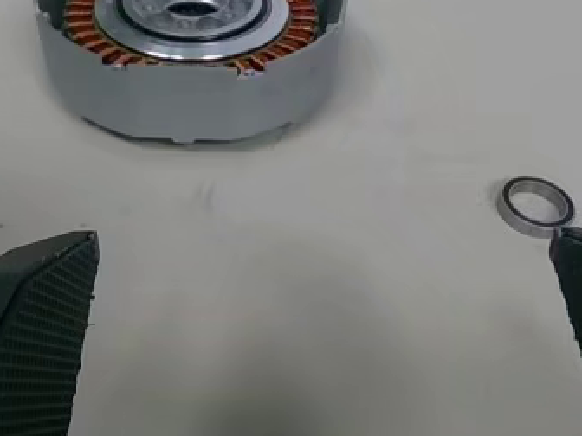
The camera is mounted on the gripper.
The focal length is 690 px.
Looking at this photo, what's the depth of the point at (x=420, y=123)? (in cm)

21.1 centimetres

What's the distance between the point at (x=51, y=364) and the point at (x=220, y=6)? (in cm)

14.3 centimetres

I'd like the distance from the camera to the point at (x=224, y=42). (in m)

0.188 metres

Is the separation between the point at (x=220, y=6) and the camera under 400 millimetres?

yes

